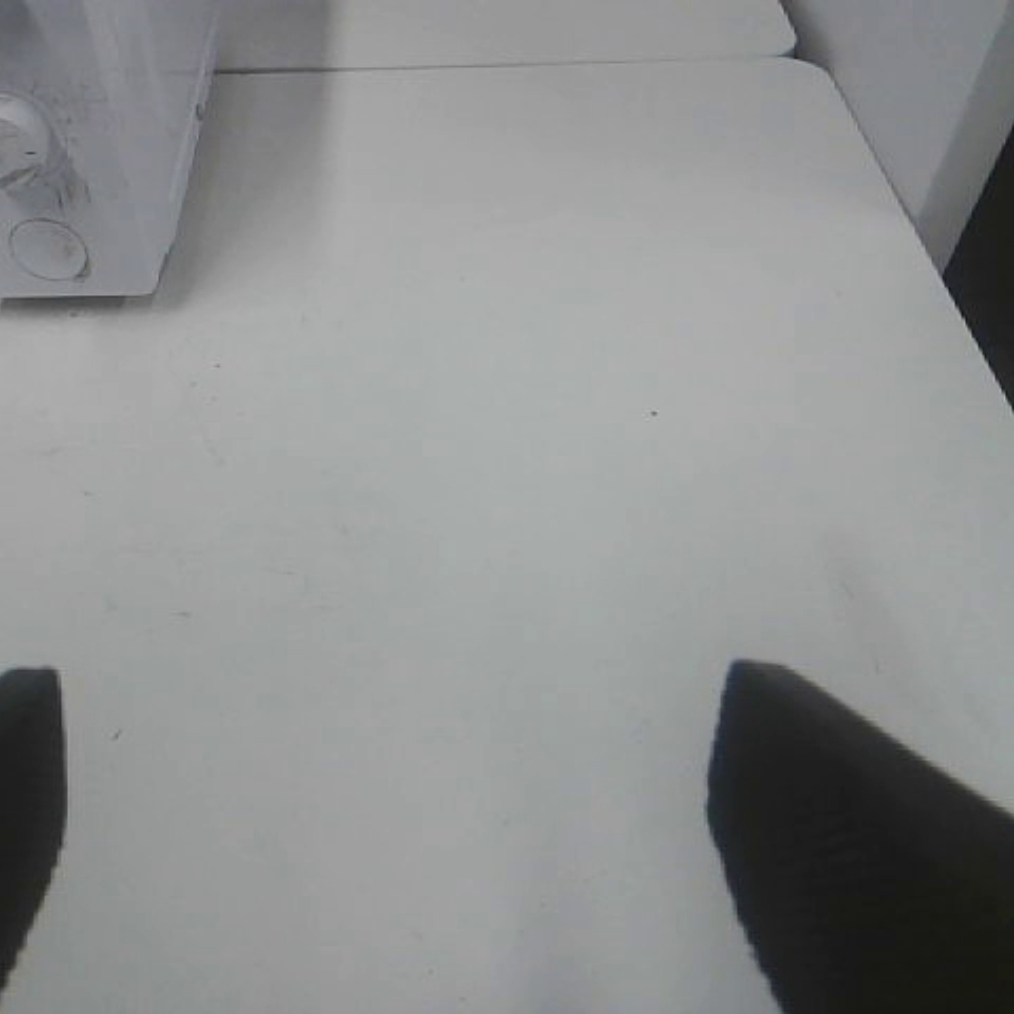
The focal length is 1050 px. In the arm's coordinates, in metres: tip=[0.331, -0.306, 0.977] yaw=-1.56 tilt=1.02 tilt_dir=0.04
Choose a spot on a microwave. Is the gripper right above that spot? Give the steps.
Microwave: at (113, 108)
Where the gripper would land: below the picture
Error right in the picture ≈ -0.116 m
Error up in the picture ≈ 0.345 m
Picture right, in the arm's axes = (cos(yaw), sin(yaw)) = (cos(-1.56), sin(-1.56)) = (0.011, -1.000)
Picture up, in the arm's axes = (-sin(yaw), cos(yaw)) = (1.000, 0.011)
Move = error right × picture right + error up × picture up = -0.116 × (0.011, -1.000) + 0.345 × (1.000, 0.011) = (0.344, 0.120) m
New position = tip + move = (0.331, -0.306) + (0.344, 0.120) = (0.675, -0.186) m
Distance to move = √(0.344² + 0.120²) = 0.364 m
Lined up (within 0.02 m)? 0.364 ≥ 0.02, so no
